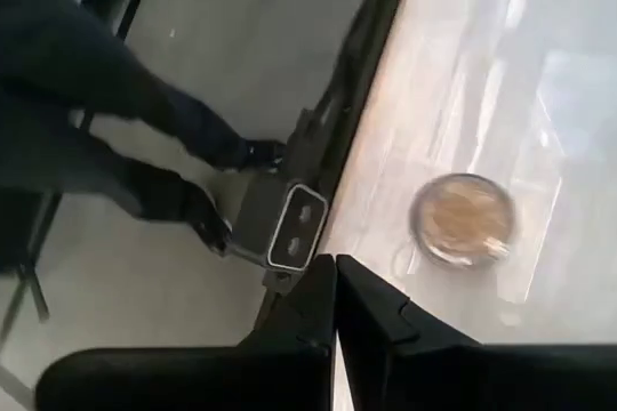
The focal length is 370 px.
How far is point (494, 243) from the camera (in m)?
0.14
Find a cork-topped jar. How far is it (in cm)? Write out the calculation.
Pixel: (464, 219)
Edges: (450, 267), (474, 175)
Size in the image = sqrt((474 - 450)**2 + (267 - 175)**2) = 95 px
Physical size ~ 3.8 cm
Depth = focal length * physical size / size in the image = 370 * 3.8 / 95 = 14.8 cm
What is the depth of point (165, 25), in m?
1.54
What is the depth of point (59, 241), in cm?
155.7
